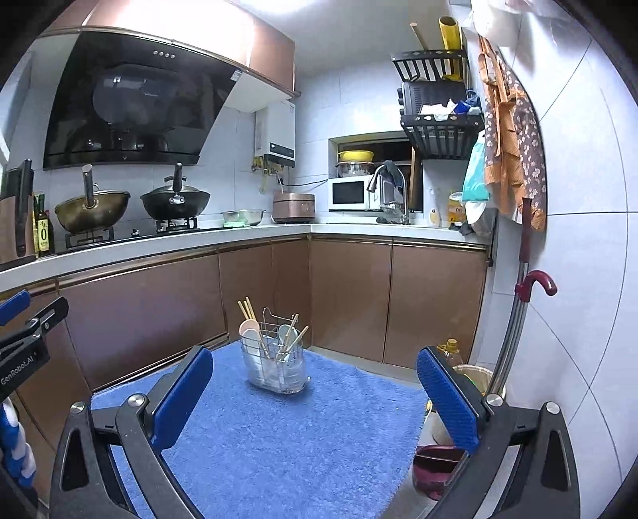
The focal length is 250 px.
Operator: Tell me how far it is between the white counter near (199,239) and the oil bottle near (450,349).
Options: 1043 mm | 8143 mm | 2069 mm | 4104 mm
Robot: 1043 mm
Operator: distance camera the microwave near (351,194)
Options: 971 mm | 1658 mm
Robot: 1658 mm
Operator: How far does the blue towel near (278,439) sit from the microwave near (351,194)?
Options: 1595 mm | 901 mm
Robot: 1595 mm
